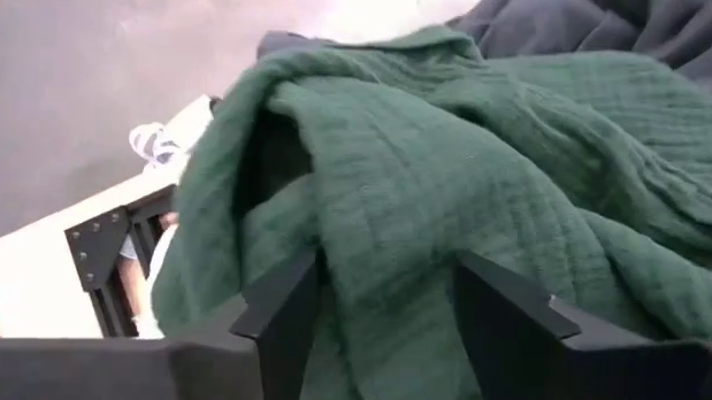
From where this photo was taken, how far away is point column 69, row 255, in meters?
Roughly 0.339 meters

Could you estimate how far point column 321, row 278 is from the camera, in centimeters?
Roughly 9.7 centimeters

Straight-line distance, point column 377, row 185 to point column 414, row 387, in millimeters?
Roughly 52 millimeters

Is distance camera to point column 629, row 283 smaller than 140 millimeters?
Yes

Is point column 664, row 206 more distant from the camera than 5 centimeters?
Yes

